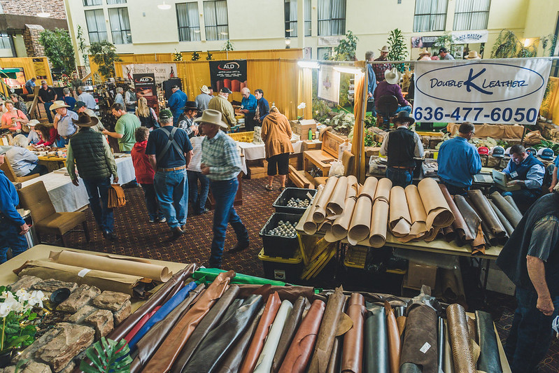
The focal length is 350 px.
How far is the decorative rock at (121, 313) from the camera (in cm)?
229.3
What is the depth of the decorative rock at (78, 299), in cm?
238.7
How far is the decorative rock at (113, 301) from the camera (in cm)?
235.9
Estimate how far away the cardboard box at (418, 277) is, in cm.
355.1
